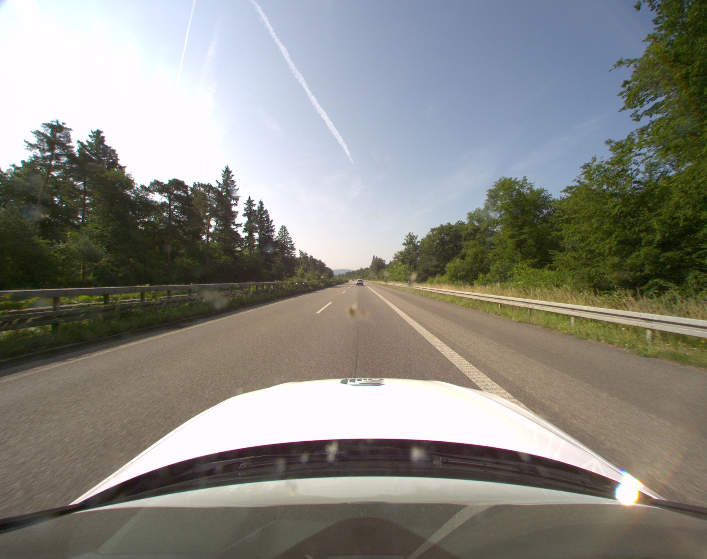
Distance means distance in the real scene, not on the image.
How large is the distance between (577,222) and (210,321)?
25.2 metres

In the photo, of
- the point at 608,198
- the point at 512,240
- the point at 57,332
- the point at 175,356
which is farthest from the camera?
the point at 512,240

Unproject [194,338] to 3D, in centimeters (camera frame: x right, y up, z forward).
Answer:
(-454, -166, 733)

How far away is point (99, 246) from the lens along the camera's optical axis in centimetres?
3860

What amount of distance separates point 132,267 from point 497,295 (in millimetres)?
46783

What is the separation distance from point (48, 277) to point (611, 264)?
47.7 m

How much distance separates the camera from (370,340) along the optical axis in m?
6.64

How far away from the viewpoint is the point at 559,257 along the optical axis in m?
20.4

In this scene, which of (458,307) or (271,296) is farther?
(271,296)

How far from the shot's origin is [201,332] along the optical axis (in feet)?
26.7

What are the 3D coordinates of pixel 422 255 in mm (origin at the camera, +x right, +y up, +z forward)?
(17145, 5826, 71273)

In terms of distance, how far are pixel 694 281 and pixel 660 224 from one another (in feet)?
12.2

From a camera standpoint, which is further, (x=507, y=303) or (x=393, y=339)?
(x=507, y=303)

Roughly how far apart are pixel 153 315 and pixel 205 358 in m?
5.12

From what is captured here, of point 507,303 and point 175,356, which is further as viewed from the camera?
point 507,303

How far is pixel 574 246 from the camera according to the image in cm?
1877

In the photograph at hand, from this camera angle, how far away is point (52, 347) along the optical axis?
5.75 metres

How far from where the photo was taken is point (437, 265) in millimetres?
70701

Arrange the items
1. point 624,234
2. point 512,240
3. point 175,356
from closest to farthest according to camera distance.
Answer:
point 175,356
point 624,234
point 512,240

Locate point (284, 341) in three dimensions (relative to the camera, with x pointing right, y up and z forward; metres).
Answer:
(-1.88, -1.58, 6.72)

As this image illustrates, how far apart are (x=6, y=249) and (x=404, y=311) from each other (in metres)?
34.1

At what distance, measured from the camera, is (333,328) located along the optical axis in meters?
8.34

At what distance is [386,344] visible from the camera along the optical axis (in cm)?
626
